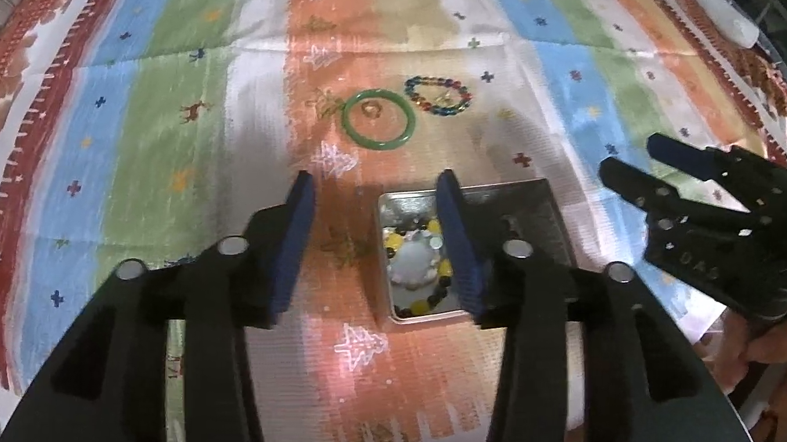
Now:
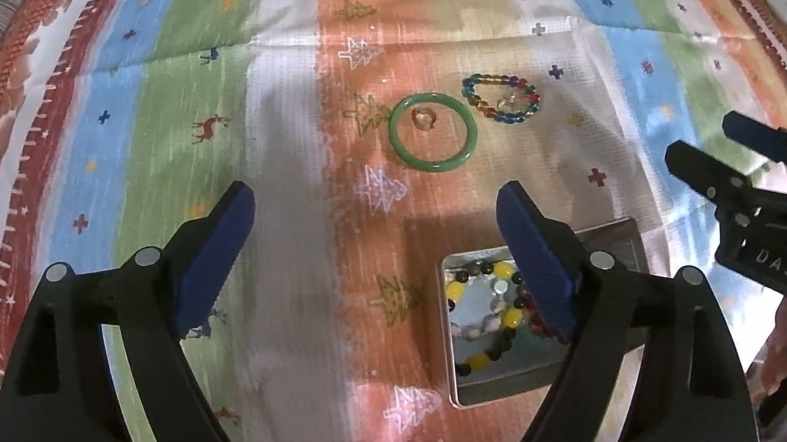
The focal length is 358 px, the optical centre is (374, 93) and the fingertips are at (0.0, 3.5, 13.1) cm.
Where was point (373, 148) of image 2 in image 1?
[328, 129]
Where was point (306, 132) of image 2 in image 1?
[275, 116]
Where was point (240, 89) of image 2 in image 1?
[221, 82]
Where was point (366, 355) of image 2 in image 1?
[319, 292]
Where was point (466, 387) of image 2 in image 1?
[408, 329]
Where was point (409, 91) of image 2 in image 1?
[360, 88]
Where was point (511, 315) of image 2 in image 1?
[445, 266]
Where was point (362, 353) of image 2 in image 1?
[316, 290]
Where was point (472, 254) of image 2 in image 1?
[409, 213]
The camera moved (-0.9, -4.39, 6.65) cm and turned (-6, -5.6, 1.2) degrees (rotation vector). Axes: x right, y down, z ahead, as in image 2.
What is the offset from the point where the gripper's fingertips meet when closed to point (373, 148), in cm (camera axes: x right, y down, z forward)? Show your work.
In image 1: (328, 129)
Lens distortion: small
With the camera's turn undone = (328, 129) rotated by (6, 5.6, -1.2) degrees = (364, 92)
Shift in y = 92 - 148 = -56 px
Pixels from centre = 92 - 93 = -1 px
Depth = (focal length * move down - pixels from centre * move ahead) / shift = (358 * (-4.39) - (-1) * 6.65) / (-56) = (-1571.62 - (-6.65)) / (-56) = -1564.97 / (-56) = 27.9 cm
Right of the camera = (x - centre x) * depth / focal length = (373 - 374) * 27.9 / 358 = -0.1 cm
Down from the camera = (y - centre y) * depth / focal length = (148 - 93) * 27.9 / 358 = 4.3 cm
Offset = (right, down, depth) - fingertips = (-0.1, 4.3, 27.9) - (0.0, 3.5, 13.1) = (-0.1, 0.8, 14.8) cm
Would closing now pinch that exact spot? no
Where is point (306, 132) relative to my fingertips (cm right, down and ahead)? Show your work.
In image 1: (275, 116)
Lens distortion: small
With the camera's turn undone = (275, 116) rotated by (6, 5.6, -1.2) degrees = (312, 80)
Shift in y = 80 - 132 = -52 px
Pixels from centre = 80 - 93 = -13 px
Depth = (focal length * move down - pixels from centre * move ahead) / shift = (358 * (-4.39) - (-13) * 6.65) / (-52) = (-1571.62 - (-86.45)) / (-52) = -1485.17 / (-52) = 28.6 cm
Right of the camera ~ -5.6 cm
Down from the camera ~ 3.1 cm
Offset = (right, down, depth) - fingertips = (-5.6, 3.1, 28.6) - (0.0, 3.5, 13.1) = (-5.6, -0.4, 15.5) cm
Would closing now pinch that exact spot? no
